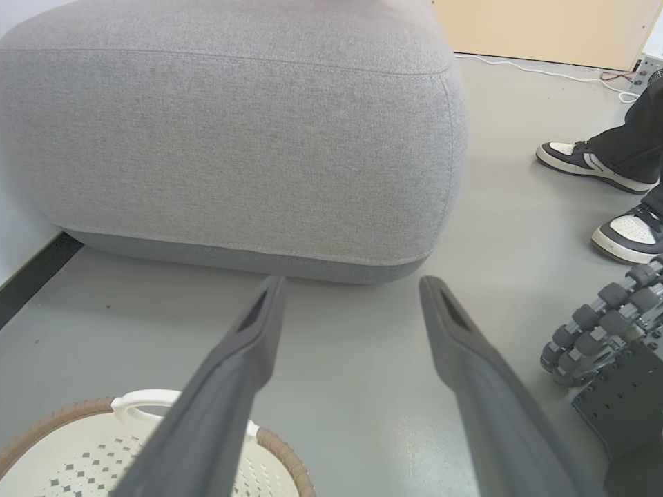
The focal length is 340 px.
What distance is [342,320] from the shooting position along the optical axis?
0.471 meters

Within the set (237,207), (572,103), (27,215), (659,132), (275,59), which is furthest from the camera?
(572,103)

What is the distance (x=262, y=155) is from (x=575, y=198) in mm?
723

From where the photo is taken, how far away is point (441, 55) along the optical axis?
0.333m

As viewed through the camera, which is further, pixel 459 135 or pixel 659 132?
pixel 659 132

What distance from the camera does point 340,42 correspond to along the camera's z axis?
0.317 metres

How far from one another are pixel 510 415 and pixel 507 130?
1.151m

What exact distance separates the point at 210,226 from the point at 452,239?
1.347 feet

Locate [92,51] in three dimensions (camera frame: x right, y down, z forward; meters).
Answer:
(-0.227, -0.189, 0.339)

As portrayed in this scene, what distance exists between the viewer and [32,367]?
0.429 metres

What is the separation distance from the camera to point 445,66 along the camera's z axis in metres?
0.329

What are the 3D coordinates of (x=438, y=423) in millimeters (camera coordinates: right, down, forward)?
(120, 195, 355)

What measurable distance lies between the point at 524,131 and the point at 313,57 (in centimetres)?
95.1

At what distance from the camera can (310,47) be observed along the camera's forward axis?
1.034 ft

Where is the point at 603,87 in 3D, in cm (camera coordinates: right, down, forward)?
(124.6, -74.7, 143.1)

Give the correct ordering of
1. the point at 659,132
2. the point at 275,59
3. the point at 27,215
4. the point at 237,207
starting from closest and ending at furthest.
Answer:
the point at 275,59, the point at 237,207, the point at 27,215, the point at 659,132

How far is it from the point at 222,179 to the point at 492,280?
1.388 ft

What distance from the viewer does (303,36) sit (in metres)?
0.321

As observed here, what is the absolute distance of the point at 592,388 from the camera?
0.314 m

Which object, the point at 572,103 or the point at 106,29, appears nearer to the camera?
the point at 106,29

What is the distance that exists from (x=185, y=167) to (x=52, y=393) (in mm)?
312

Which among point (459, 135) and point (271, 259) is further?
point (271, 259)

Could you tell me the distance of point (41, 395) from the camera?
40.0 cm
